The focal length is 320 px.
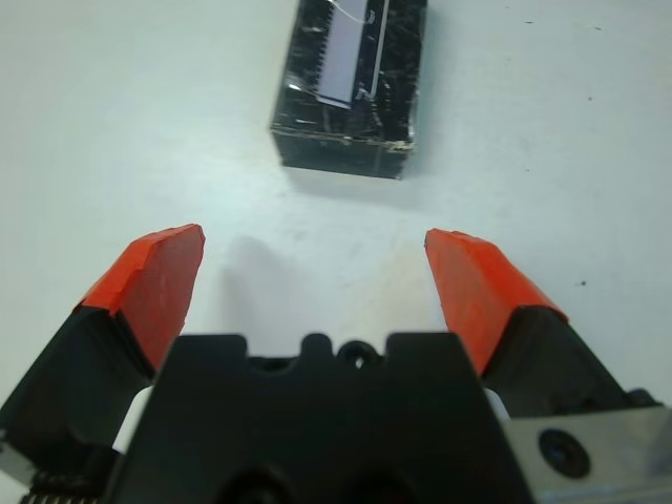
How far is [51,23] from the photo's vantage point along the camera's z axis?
173 millimetres

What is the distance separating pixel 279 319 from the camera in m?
0.13

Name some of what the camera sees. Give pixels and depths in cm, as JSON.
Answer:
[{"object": "lid", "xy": [353, 78], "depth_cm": 12.5}]

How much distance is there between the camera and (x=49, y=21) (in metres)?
0.17

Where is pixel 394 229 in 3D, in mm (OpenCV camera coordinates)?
(33, -15, 134)

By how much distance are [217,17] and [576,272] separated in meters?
0.21

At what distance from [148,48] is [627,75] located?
24.5 centimetres

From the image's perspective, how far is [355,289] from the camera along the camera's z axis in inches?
5.04

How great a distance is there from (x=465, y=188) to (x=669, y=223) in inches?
3.47

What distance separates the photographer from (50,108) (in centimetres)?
15.7

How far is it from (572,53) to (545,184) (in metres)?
0.08

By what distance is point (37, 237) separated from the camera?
140mm

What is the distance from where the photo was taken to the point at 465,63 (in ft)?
0.51

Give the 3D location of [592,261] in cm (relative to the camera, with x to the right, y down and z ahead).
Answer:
(11.2, -0.1, 12.7)

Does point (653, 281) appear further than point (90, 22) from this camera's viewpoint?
No

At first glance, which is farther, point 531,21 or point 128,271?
point 531,21

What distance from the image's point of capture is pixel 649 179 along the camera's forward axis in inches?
5.34

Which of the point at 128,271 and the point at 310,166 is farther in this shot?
the point at 310,166
